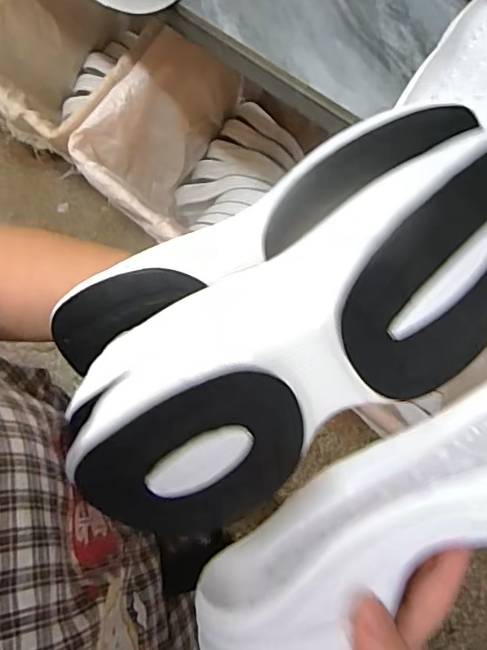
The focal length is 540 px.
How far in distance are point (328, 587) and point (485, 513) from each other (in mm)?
79

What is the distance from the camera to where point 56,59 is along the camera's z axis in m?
1.500

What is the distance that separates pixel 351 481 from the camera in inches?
11.96

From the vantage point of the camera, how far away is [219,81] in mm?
1299

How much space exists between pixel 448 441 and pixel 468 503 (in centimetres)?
7.1

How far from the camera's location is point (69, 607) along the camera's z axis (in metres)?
0.245

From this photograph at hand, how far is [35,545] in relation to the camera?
0.232 m

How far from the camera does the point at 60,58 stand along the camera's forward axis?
1506mm

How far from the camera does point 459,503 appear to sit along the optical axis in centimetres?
23.8

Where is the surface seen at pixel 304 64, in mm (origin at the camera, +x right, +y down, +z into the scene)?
(65, -254, 526)

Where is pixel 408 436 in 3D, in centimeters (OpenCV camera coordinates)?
(10.1, 6.6, 31.0)

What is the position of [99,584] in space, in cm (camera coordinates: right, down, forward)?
(-6.7, 12.7, 27.1)

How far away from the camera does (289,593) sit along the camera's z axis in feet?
0.809

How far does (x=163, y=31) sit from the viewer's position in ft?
3.679
